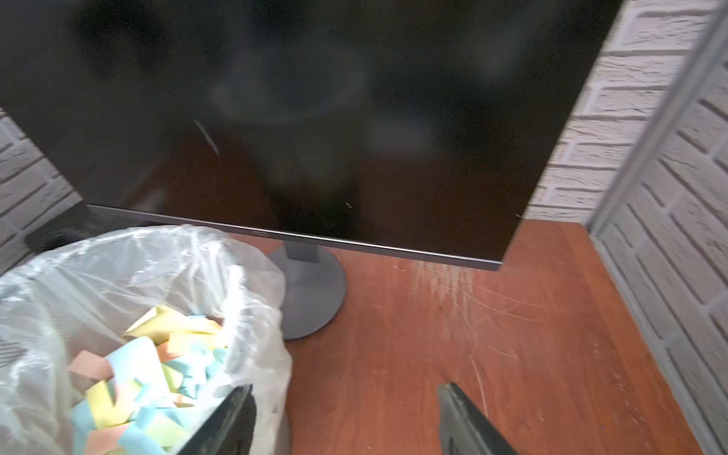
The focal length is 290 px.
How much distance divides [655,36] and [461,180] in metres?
0.443

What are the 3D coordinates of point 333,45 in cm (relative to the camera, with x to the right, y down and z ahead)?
(-2.4, -12.9, 22.5)

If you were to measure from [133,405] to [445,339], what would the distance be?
0.410m

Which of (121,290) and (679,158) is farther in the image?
(679,158)

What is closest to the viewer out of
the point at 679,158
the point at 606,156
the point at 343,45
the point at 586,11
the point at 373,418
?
the point at 586,11

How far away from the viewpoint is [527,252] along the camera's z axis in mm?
603

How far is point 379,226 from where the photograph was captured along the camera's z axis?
0.338 metres

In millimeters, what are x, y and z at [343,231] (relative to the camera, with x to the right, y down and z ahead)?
(-27, 5, 357)

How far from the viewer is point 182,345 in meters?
0.309

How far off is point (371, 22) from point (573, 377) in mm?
498

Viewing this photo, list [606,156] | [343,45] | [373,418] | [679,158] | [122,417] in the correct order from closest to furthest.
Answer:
[343,45] → [122,417] → [373,418] → [679,158] → [606,156]

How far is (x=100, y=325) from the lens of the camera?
11.14 inches

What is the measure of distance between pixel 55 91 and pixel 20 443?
33.2cm

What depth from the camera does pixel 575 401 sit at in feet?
1.345

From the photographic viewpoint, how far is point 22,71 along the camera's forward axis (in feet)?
1.002

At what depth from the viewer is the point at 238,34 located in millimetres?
233

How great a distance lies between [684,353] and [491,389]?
299mm

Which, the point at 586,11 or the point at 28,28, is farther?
the point at 28,28

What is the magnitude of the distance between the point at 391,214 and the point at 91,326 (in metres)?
0.327

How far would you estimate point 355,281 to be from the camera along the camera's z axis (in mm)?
555

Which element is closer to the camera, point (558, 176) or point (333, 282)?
point (333, 282)

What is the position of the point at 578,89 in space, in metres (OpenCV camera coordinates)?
(0.145, -0.087, 0.212)

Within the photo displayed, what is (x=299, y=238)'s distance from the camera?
0.381 meters
